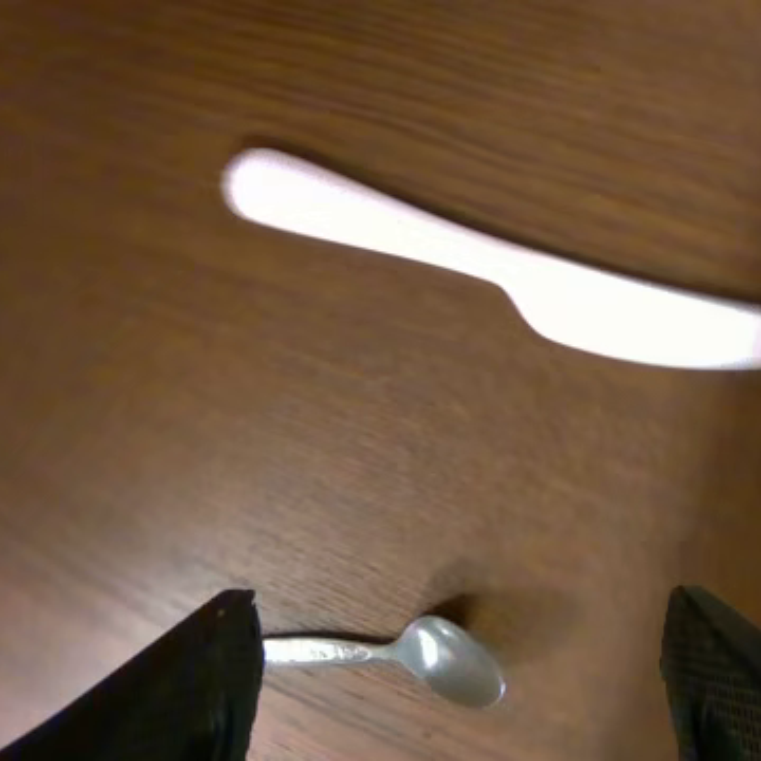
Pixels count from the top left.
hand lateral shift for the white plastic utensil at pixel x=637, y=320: 0.048 m to the right
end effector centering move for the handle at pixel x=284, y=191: 0.057 m to the left / 0.031 m up
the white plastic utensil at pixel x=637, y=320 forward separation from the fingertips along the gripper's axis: 0.108 m
